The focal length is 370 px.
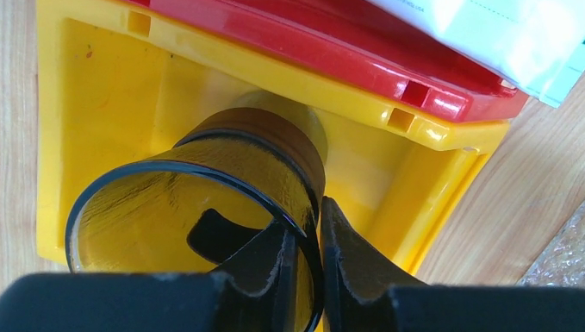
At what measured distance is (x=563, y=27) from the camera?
119 mm

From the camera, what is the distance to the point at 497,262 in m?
0.225

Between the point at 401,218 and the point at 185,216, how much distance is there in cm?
10.4

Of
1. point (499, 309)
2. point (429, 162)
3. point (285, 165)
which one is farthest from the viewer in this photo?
point (429, 162)

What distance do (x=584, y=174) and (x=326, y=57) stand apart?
0.172 meters

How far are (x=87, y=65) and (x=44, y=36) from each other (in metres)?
0.017

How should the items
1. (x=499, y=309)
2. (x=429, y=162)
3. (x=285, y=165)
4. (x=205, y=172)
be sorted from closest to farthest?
1. (x=499, y=309)
2. (x=205, y=172)
3. (x=285, y=165)
4. (x=429, y=162)

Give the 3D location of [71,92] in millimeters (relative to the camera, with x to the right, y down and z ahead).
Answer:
(-80, -27, 140)

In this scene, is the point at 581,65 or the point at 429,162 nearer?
the point at 581,65

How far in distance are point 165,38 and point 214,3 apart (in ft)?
0.067

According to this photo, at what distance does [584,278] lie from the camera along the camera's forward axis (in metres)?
0.218

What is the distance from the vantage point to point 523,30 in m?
0.122

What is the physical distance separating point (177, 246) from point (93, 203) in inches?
1.73

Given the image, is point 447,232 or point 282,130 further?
point 447,232

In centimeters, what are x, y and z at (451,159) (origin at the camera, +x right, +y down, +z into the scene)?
(6.8, -0.3, 15.6)

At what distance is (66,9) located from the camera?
0.394ft

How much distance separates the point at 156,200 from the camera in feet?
0.503

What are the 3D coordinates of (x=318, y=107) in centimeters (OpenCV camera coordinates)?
(0.9, -1.9, 12.1)

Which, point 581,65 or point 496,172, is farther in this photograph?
point 496,172

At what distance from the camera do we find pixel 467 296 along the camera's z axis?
1.29 inches

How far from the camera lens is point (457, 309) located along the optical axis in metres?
0.032

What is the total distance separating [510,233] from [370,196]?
0.088 meters

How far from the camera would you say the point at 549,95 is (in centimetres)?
12.8
